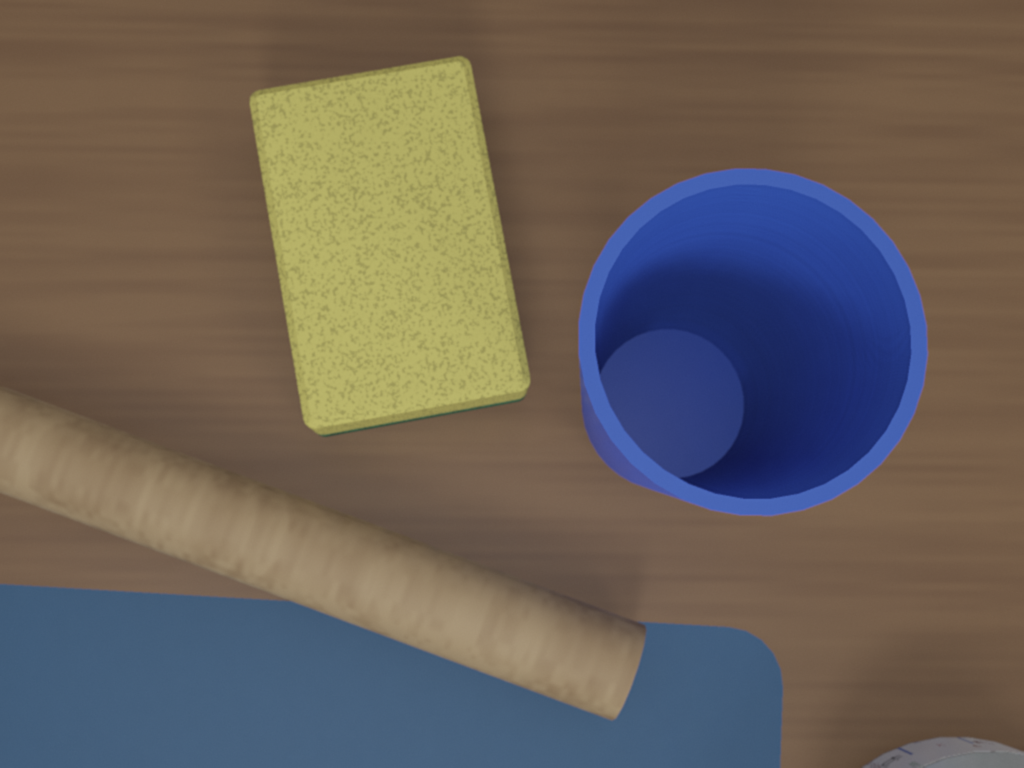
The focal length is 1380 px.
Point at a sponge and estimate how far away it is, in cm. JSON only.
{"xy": [389, 247], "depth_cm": 34.2}
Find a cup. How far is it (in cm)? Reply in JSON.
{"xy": [749, 344], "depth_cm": 34.5}
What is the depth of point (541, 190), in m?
0.373
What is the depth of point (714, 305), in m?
0.338
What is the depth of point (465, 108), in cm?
34.7
